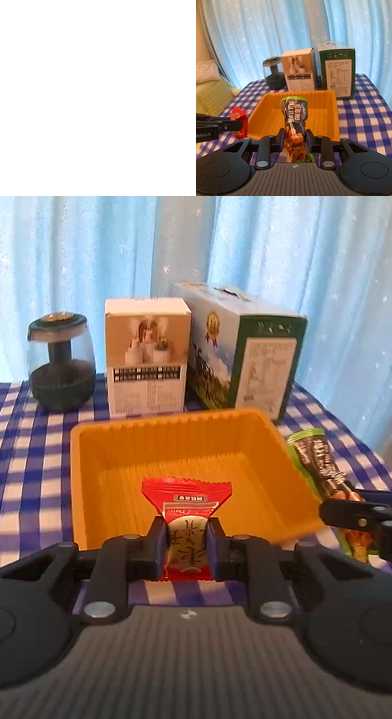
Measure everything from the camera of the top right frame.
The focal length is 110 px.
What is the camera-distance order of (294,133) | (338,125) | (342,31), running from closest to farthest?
(294,133) → (338,125) → (342,31)

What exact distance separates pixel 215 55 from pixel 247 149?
1588mm

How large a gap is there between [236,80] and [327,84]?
127.2cm

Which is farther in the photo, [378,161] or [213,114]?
[213,114]

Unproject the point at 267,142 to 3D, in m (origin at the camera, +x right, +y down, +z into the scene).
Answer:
(-0.022, 0.035, 0.083)

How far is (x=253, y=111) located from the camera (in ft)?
1.215

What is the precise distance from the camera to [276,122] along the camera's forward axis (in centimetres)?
39.9

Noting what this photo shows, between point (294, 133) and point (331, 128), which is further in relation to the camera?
point (331, 128)

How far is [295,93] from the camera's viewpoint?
1.341ft

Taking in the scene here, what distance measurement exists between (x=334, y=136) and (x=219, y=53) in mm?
1494

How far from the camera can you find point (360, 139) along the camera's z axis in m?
0.273

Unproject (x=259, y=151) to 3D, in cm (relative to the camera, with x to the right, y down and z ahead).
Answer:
(-2.4, 3.6, 6.8)

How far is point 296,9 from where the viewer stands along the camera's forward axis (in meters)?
0.601

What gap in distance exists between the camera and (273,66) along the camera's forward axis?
0.571 m

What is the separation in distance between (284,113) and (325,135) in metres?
0.213

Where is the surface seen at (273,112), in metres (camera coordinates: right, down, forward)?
(-0.083, 0.058, 0.448)

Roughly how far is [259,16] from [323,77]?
730 millimetres

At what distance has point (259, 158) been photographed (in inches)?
2.38

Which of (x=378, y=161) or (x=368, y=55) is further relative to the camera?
(x=368, y=55)

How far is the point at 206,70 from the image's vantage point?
1.054 metres

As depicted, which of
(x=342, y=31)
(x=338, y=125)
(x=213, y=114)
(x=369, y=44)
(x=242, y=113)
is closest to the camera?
(x=242, y=113)

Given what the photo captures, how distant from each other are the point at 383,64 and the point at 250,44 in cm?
105.0

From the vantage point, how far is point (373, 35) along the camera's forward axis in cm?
47.3
